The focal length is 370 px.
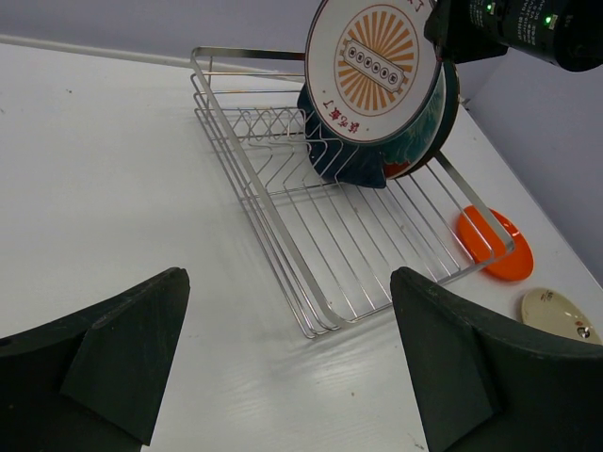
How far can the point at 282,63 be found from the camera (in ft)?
2.351

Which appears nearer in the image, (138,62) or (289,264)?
(289,264)

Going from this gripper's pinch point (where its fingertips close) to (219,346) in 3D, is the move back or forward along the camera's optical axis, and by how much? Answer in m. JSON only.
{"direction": "forward", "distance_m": 0.232}

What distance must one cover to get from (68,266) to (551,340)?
0.414 meters

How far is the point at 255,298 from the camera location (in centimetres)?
42.6

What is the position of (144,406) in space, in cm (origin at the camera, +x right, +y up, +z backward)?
(-4.8, -5.2, -10.9)

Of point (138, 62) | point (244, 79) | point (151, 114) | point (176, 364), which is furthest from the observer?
point (244, 79)

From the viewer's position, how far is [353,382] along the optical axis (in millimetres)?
412

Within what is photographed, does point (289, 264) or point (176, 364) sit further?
point (289, 264)

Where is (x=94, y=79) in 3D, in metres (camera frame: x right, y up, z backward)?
(-0.302, 0.219, -0.526)

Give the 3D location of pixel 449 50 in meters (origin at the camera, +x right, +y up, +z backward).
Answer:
(0.121, 0.151, -0.305)

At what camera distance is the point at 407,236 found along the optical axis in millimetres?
575

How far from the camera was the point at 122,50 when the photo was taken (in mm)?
595

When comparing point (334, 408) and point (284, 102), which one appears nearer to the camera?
point (334, 408)

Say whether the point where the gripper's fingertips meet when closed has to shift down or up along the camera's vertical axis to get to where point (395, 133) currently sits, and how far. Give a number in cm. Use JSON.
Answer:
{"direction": "up", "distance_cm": 13.2}

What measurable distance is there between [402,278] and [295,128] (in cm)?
52.9

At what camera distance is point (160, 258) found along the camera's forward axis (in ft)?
1.349

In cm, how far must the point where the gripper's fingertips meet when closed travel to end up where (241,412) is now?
26.5

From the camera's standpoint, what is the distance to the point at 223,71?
0.657 metres

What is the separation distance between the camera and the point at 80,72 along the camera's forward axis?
0.523m

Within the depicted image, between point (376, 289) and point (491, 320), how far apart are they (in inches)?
16.30

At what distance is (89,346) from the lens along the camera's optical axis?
0.082 m

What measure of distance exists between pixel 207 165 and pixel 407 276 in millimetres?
432

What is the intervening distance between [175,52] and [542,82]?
780mm

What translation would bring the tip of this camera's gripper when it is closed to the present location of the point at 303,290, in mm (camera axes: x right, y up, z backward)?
(5, -56, -299)

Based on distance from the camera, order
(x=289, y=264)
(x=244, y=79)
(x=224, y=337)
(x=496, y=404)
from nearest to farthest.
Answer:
(x=496, y=404) < (x=224, y=337) < (x=289, y=264) < (x=244, y=79)

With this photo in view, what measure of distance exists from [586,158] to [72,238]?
3.025 feet
